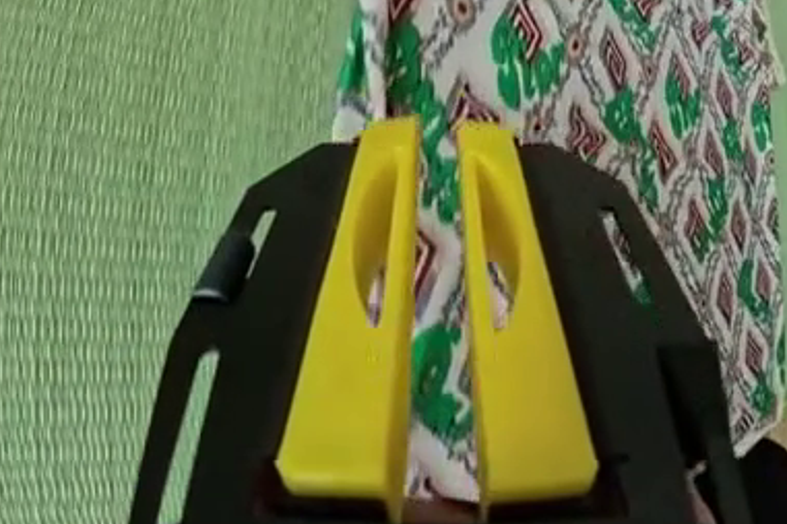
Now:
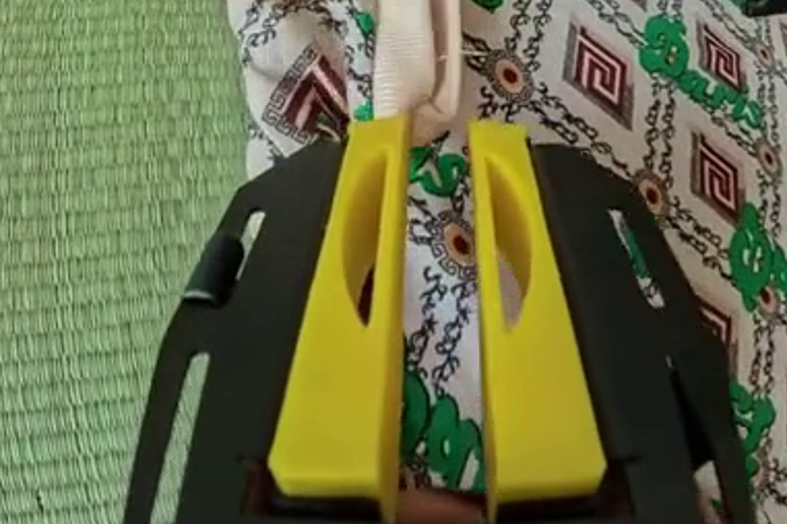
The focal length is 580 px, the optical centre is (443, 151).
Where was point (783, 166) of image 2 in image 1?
[649, 86]
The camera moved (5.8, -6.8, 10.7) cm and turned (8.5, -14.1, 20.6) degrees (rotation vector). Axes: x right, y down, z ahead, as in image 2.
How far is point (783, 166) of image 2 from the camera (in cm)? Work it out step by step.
In image 1: (649, 86)
Lens distortion: too large to triangulate
Depth by eye ≈ 27.0 cm
